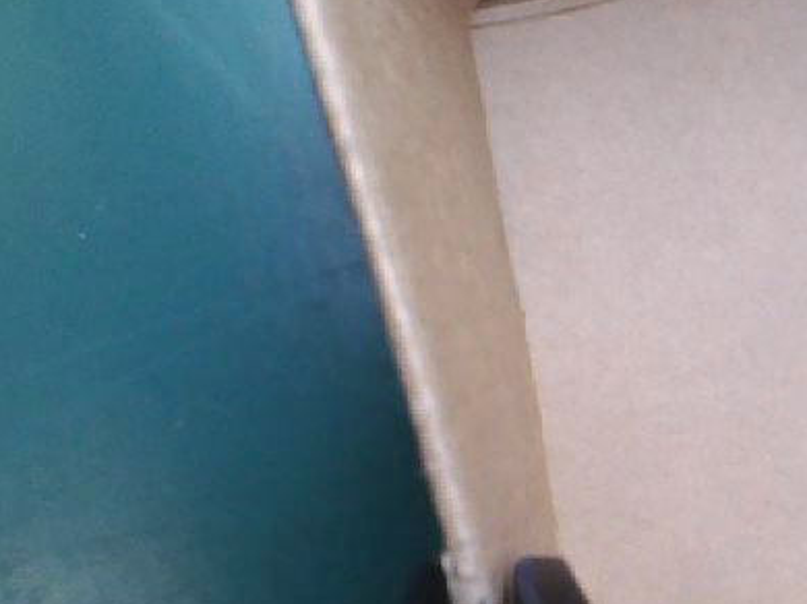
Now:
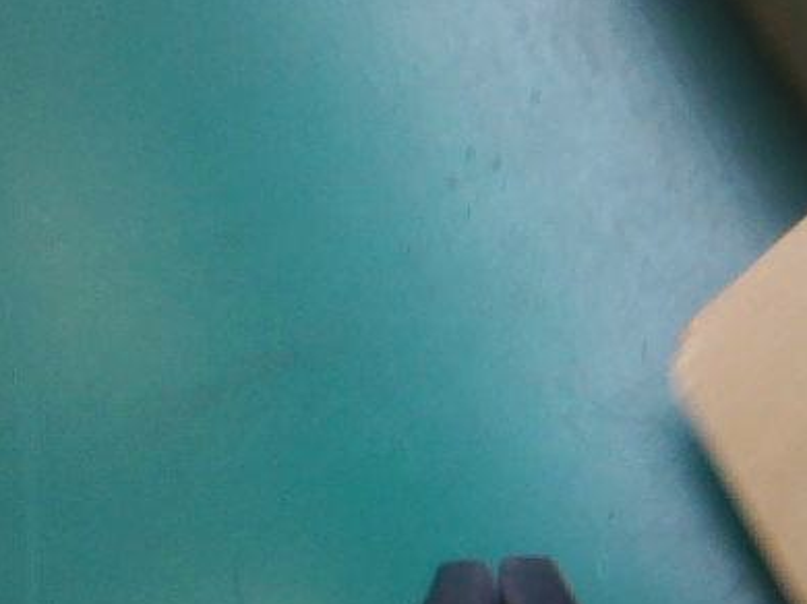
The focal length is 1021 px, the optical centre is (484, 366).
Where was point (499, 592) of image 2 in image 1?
on the gripper
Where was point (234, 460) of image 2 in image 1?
out of view
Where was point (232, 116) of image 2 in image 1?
out of view
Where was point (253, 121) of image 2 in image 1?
out of view
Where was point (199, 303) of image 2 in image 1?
out of view
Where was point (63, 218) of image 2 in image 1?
out of view
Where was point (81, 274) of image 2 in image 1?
out of view
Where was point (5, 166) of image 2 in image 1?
out of view
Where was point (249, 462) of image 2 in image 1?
out of view
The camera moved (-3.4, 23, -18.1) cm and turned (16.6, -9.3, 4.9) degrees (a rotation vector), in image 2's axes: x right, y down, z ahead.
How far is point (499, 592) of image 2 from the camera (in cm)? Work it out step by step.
Same point in image 1: it moves with the camera, so can't triangulate
Depth ≈ 10.6 cm
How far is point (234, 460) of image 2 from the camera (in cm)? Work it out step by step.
Same point in image 1: out of view, so can't triangulate
Depth ≈ 33.9 cm
